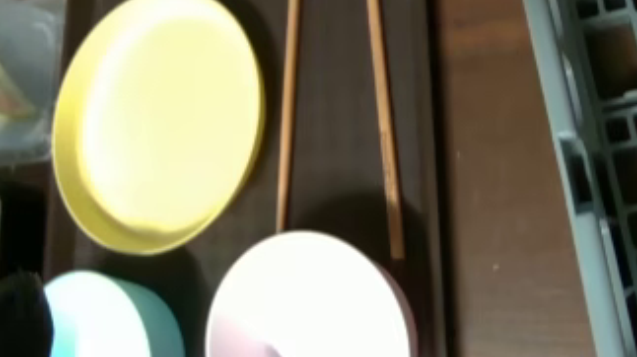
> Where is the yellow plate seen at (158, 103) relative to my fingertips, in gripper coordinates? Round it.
left: 14 centimetres; down: 13 centimetres; forward: 34 centimetres
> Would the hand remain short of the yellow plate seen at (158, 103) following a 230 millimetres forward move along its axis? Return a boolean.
true
